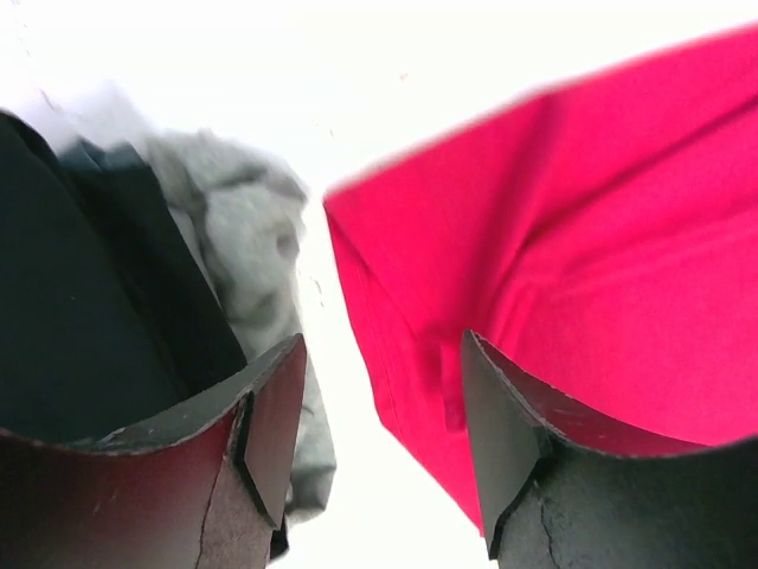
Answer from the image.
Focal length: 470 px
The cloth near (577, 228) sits 14.2 cm from the gripper's fingertips.
